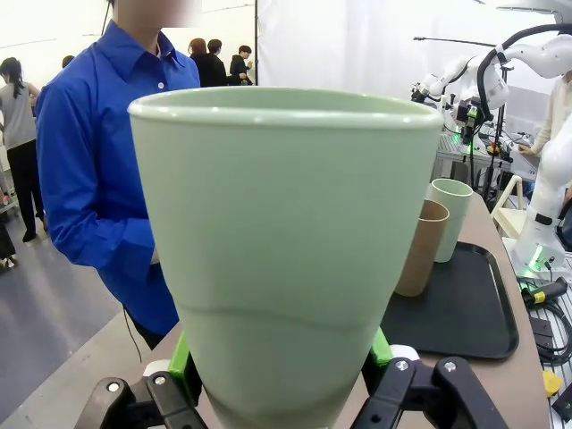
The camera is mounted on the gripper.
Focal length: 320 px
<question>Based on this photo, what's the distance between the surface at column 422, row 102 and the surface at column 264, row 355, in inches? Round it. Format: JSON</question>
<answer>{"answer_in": 100}</answer>
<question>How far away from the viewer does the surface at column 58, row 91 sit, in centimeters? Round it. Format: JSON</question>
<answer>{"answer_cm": 41}</answer>
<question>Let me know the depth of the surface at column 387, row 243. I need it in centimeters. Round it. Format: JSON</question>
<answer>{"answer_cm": 7}</answer>
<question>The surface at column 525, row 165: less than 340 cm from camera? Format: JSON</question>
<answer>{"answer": true}</answer>
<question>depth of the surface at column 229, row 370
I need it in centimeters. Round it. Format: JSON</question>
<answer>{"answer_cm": 8}</answer>
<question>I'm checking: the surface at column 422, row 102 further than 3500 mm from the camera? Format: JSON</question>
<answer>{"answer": false}</answer>
